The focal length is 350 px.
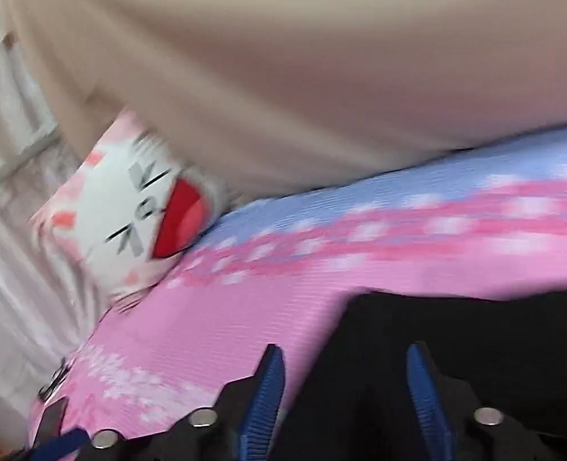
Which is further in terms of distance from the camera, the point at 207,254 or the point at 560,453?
the point at 207,254

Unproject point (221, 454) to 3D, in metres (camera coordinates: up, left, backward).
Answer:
(-0.049, 0.016, -0.066)

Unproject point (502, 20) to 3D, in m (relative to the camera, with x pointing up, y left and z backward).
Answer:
(0.214, -0.199, -0.245)

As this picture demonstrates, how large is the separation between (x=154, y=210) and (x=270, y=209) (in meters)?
0.259

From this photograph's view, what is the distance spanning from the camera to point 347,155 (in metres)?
0.504

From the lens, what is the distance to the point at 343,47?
0.354 m

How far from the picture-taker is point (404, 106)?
0.394m

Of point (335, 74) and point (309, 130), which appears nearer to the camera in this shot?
point (335, 74)

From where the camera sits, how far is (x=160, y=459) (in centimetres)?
6.5

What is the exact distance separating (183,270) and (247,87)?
33.6cm

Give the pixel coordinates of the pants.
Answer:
[544, 378]

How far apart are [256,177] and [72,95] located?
53.4 centimetres

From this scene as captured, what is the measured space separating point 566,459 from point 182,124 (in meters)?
0.709

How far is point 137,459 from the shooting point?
0.212 feet

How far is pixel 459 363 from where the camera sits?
0.166 m

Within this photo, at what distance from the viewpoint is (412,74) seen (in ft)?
1.137

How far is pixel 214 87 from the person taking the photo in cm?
53.9

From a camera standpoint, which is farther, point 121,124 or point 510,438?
point 121,124
